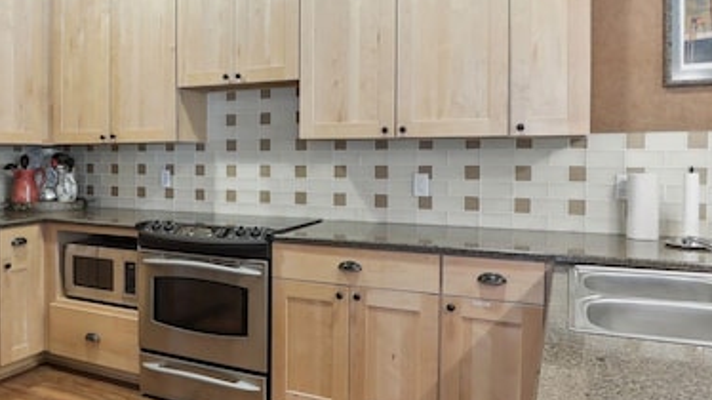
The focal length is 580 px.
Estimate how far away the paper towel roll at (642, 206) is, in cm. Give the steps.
Endpoints: (643, 172), (642, 240)
Actual size ≈ 27.6 cm
Apparent size = √((643 − 642)² + (240 − 172)²) = 68 px
Distance = focal length × actual size ÷ apparent size = 580 × 27.6 ÷ 68 = 235.4 cm
